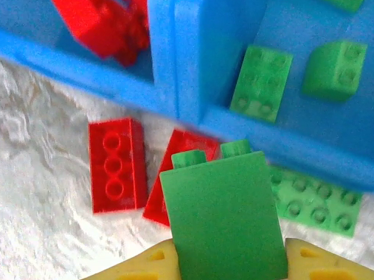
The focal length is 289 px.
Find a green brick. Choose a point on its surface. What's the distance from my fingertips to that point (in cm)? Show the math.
Where the fingertips would meet: at (233, 257), depth ~ 9.3 cm
Green brick: at (222, 221), depth ~ 8.4 cm
Ahead = object depth - fingertip depth = 8.4 - 9.3 = -0.9 cm
Right of the fingertips ~ -0.3 cm
Down from the fingertips ~ -1.4 cm
Total distance = sqrt(ahead**2 + right**2 + down**2) = sqrt((-0.9)**2 + (-0.3)**2 + (-1.4)**2) = 1.7 cm
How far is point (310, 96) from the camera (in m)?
0.207
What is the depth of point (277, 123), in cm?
20.8
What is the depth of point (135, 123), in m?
0.202
